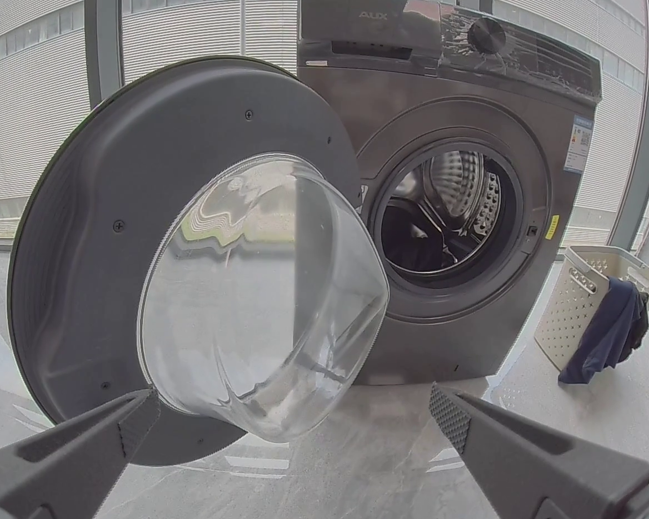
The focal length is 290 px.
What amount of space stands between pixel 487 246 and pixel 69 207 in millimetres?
707

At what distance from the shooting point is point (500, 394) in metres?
0.72

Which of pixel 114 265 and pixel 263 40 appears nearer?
pixel 114 265

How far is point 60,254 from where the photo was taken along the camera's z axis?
12.8cm

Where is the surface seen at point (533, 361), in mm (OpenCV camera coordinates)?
(696, 339, 831)

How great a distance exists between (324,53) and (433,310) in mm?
533

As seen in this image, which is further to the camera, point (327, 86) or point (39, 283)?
point (327, 86)

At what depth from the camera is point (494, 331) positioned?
0.66 meters

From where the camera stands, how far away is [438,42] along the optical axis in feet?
1.16

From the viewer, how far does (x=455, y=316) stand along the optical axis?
2.057ft

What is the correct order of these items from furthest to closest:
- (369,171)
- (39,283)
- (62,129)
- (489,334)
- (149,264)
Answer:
(62,129)
(489,334)
(369,171)
(149,264)
(39,283)

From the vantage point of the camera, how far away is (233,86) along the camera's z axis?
0.18 meters

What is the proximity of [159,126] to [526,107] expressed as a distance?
1.814ft

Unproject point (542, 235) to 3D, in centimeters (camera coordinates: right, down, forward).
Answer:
(46.3, -4.6, 54.0)

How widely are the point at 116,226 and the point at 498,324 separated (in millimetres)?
769

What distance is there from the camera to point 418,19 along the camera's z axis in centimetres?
33.9

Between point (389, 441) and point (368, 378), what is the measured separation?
0.16 meters

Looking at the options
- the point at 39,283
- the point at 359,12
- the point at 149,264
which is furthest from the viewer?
the point at 359,12

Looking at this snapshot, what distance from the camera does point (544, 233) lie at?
21.11 inches

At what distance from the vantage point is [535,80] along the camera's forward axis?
381 millimetres

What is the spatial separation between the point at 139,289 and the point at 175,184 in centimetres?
7.6

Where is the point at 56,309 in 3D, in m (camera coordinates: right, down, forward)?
(-0.160, 0.033, 0.130)
